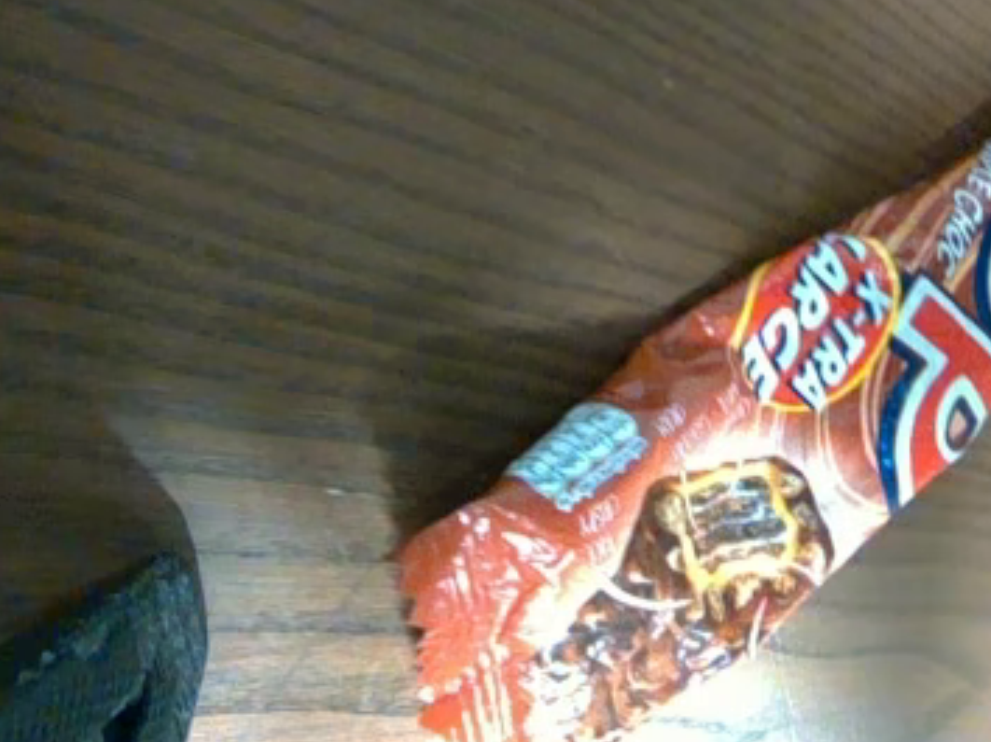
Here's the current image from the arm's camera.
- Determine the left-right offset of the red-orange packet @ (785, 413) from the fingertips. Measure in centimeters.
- Right: 3.0 cm
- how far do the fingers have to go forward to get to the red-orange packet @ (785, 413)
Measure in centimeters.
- About 4.4 cm
